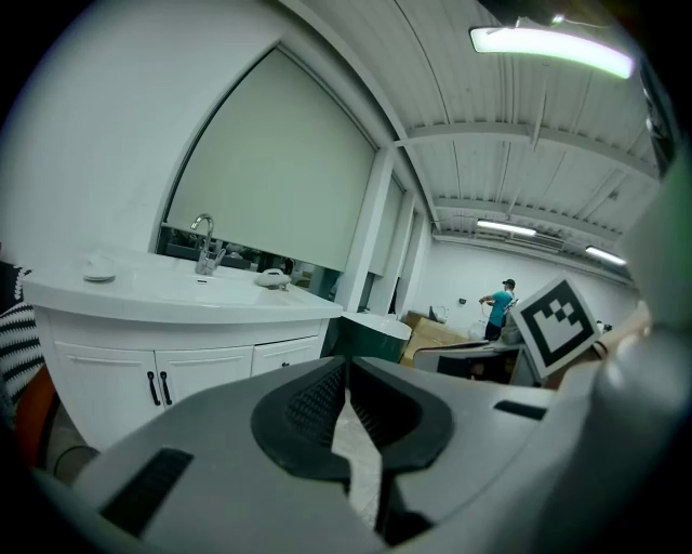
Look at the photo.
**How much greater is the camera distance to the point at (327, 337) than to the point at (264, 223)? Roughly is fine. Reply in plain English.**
By about 0.2 metres.

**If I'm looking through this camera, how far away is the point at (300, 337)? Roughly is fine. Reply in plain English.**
That's 0.6 metres.

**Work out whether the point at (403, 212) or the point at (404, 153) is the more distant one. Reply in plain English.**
the point at (403, 212)

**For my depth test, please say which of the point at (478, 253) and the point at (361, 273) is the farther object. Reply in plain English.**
The point at (478, 253) is the more distant one.

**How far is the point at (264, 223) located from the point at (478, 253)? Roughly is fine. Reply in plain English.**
4.9 metres

